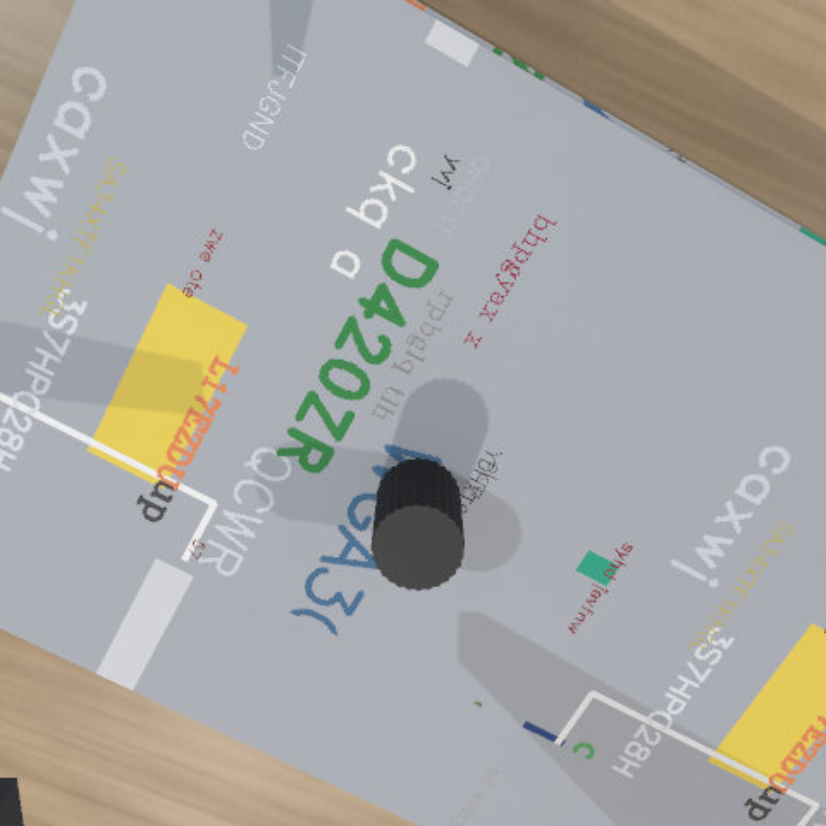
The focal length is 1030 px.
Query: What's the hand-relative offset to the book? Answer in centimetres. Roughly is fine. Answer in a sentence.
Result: That's 1cm right, 3cm up and 11cm forward.
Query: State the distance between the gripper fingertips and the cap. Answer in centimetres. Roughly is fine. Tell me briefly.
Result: About 8cm from the cap.
